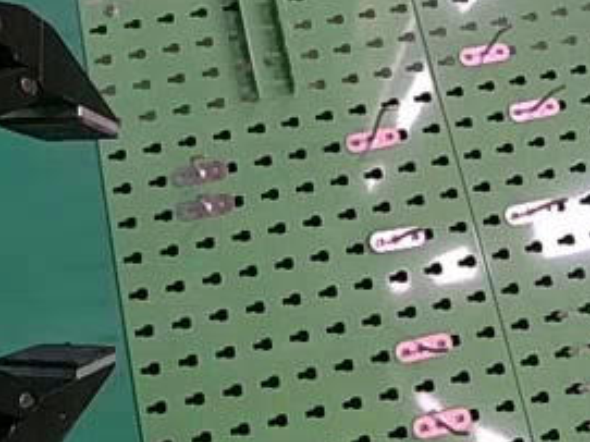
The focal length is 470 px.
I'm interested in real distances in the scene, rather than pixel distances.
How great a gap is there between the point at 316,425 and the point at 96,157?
498mm

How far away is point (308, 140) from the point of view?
0.716 m

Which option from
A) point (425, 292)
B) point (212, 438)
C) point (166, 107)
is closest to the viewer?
point (212, 438)

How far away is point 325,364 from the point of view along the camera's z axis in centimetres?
64.7

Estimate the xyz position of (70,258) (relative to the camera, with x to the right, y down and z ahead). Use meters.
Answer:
(-0.317, 0.053, 0.676)

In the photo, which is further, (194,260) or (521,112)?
(521,112)

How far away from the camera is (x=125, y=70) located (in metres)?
0.739

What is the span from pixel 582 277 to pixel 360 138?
39.5cm

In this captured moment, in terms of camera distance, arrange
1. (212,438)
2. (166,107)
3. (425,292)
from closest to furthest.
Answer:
(212,438) < (425,292) < (166,107)

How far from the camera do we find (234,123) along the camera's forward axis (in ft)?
2.367

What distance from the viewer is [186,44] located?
29.49 inches

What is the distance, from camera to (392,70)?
0.742m

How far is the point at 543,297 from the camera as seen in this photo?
66.8 cm

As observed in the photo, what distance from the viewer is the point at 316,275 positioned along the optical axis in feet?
2.208

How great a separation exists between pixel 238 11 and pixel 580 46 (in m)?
0.556

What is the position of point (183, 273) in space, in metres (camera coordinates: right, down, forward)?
(-0.157, 0.075, 0.673)

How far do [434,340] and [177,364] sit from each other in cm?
36.1

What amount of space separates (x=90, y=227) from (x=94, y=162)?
9.7 centimetres

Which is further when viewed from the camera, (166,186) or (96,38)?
(96,38)

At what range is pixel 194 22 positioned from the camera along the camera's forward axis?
2.482 feet

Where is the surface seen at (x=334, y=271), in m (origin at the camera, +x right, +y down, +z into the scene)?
(0.057, 0.073, 0.674)

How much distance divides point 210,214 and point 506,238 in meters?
0.439

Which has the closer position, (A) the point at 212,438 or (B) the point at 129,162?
(A) the point at 212,438
